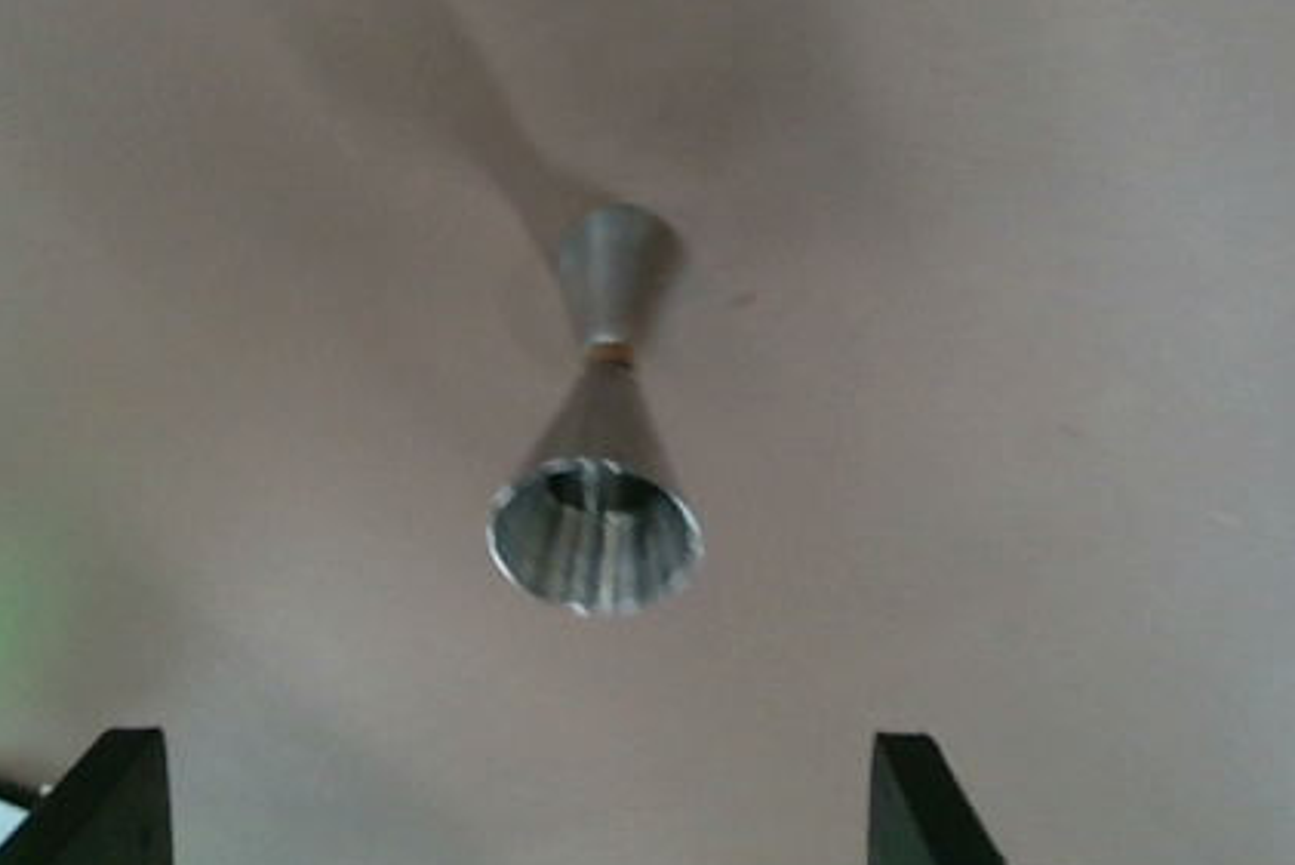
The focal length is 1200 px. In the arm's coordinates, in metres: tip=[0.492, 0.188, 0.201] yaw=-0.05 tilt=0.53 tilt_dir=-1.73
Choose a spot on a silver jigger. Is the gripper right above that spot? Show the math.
Silver jigger: at (595, 531)
Where the gripper would land: (602, 143)
Gap right in the image ≈ 0.004 m
Gap up in the image ≈ -0.051 m
Image right, in the arm's axes = (cos(yaw), sin(yaw)) = (cos(-0.05), sin(-0.05)) = (0.999, -0.050)
Image up, in the arm's axes = (-sin(yaw), cos(yaw)) = (0.050, 0.999)
Move = gap right × image right + gap up × image up = 0.004 × (0.999, -0.050) + (-0.051) × (0.050, 0.999) = (0.001, -0.051) m
Goal = tip + move = (0.492, 0.188) + (0.001, -0.051) = (0.493, 0.137) m
Length of the move = √(0.001² + (-0.051)²) = 0.051 m
Lined up (within 0.02 m)? 0.051 ≥ 0.02, so no
